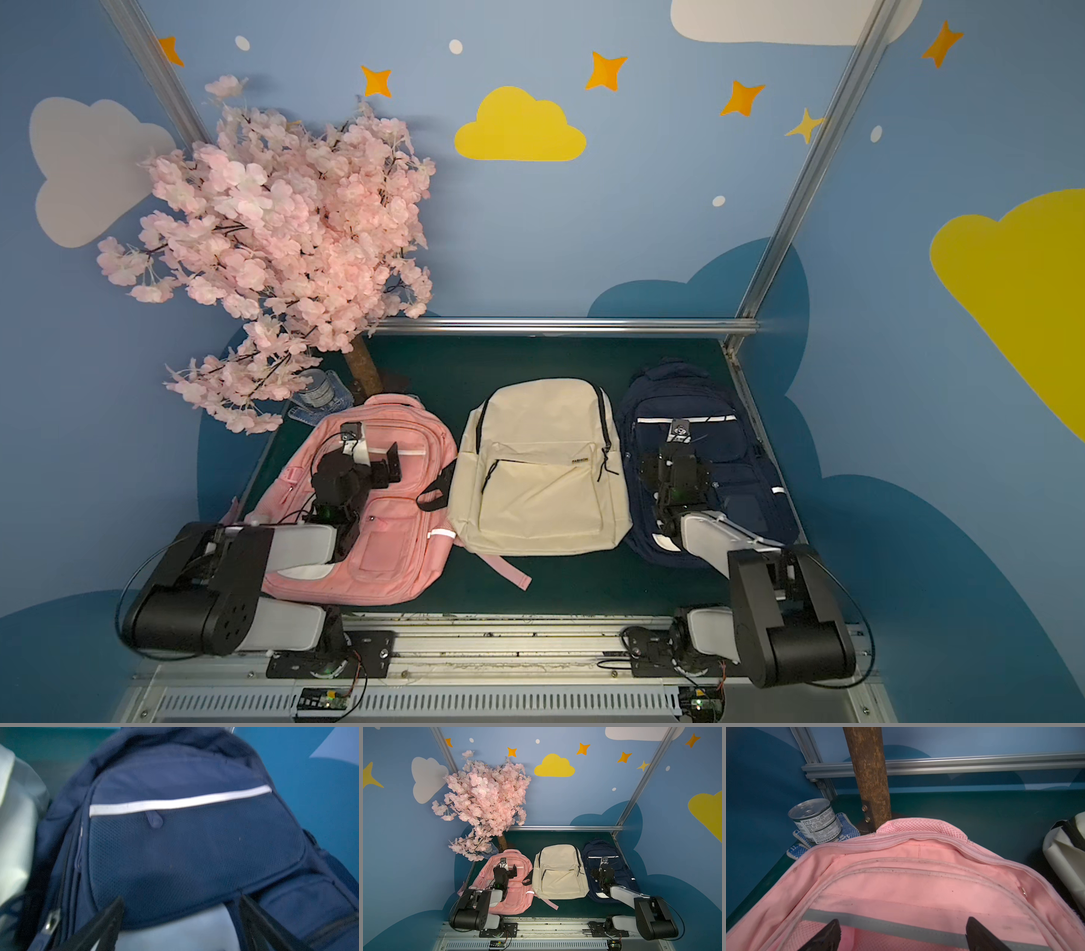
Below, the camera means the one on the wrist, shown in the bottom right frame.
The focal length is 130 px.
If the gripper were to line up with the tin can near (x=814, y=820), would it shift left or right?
left
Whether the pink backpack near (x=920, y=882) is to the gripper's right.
yes
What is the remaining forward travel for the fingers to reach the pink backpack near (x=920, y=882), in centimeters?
~4.9 centimeters
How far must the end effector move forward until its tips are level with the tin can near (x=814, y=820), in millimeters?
~147 millimeters
